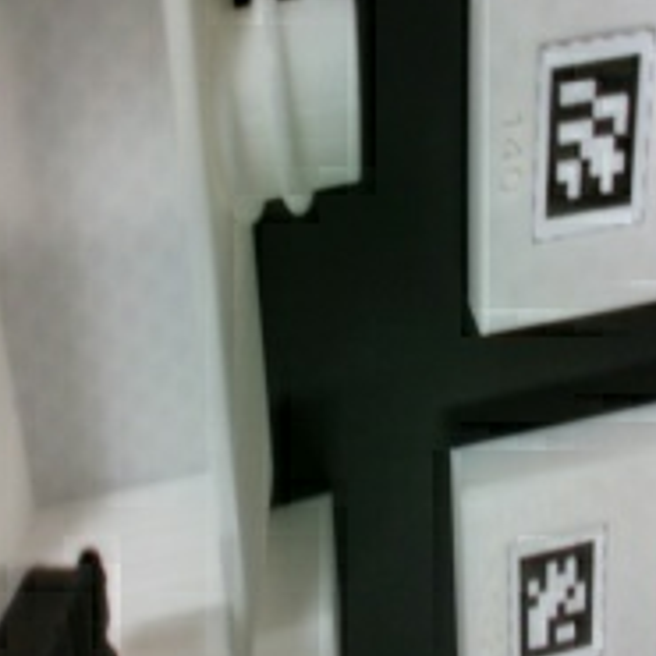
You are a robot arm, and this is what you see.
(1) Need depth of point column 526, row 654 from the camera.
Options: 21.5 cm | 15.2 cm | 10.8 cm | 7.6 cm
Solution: 15.2 cm
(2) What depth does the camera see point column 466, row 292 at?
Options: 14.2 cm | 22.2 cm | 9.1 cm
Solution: 14.2 cm
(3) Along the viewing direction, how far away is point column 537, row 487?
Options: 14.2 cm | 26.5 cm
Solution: 14.2 cm
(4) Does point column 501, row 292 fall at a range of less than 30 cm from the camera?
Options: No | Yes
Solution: Yes
